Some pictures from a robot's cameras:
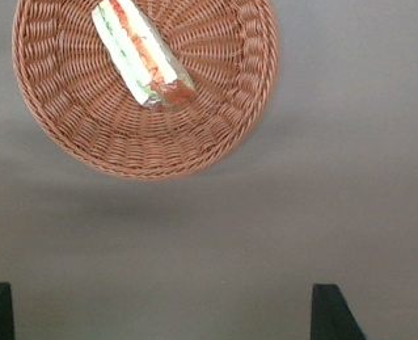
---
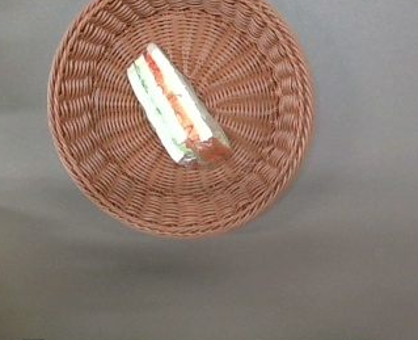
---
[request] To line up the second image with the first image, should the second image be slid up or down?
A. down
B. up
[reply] B. up
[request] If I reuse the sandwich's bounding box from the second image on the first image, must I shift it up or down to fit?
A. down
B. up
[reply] B. up
